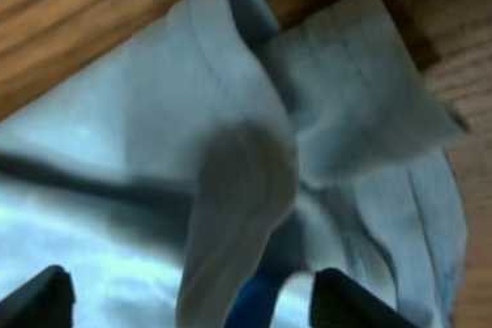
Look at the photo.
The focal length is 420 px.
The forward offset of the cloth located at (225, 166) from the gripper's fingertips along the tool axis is 2.6 cm.
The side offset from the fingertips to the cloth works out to 0.9 cm right.
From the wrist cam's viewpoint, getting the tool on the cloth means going up.
